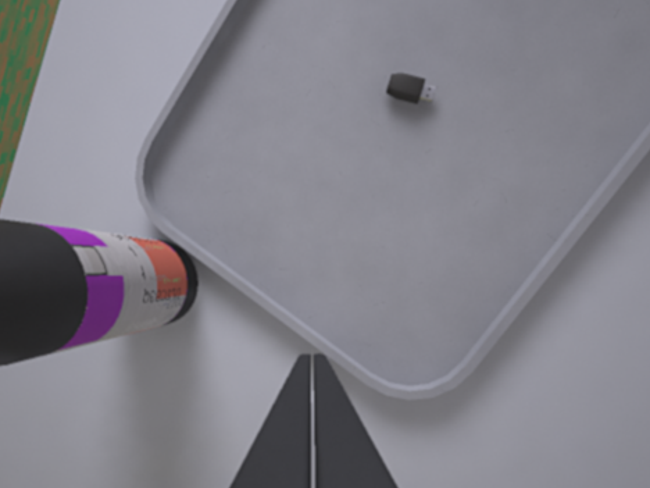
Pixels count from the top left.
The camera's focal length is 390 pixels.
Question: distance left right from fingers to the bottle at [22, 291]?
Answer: left 9.8 centimetres

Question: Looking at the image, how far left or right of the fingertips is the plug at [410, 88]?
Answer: right 5.4 centimetres

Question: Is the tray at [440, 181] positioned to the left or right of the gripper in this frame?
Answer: right

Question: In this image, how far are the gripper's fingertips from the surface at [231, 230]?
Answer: 13.3 centimetres

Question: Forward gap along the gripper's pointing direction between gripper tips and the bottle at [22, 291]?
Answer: 0.8 centimetres

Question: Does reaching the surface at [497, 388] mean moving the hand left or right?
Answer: right

